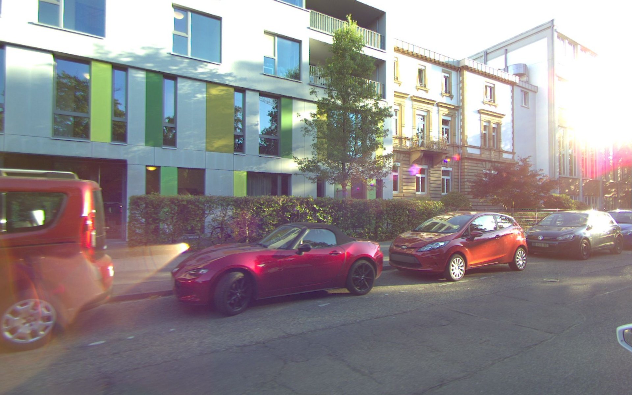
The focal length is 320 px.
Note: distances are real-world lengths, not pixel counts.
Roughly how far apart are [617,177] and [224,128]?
44.7 meters

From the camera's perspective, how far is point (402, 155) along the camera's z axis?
22577 mm

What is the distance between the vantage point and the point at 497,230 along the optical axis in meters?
7.89

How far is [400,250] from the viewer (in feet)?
23.7

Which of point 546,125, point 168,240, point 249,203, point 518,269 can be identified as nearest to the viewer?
point 518,269

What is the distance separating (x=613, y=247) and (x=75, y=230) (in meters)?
15.2

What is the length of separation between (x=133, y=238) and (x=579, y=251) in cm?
1344

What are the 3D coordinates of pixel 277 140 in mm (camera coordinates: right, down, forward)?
(-2023, -2873, 16242)

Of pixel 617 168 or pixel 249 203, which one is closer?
pixel 249 203

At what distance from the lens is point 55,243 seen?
11.9ft

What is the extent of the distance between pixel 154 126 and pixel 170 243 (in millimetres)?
5570

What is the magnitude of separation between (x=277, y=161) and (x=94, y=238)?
12.4 m

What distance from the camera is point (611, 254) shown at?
9.86 metres

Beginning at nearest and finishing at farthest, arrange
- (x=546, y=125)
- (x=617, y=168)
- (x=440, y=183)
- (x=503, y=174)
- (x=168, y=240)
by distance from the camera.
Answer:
(x=168, y=240) < (x=503, y=174) < (x=440, y=183) < (x=546, y=125) < (x=617, y=168)

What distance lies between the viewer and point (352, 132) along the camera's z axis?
1497cm

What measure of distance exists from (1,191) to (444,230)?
7.12 meters

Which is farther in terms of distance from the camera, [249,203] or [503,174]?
[503,174]

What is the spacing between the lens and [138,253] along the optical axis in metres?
8.50

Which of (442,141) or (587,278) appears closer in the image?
(587,278)

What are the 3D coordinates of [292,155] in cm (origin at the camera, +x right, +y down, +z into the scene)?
(-132, -215, 1643)

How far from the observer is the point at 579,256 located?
9.60 m

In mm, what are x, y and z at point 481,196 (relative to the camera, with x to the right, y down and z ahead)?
(11626, -249, 23141)

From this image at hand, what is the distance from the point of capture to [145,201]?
30.6 ft
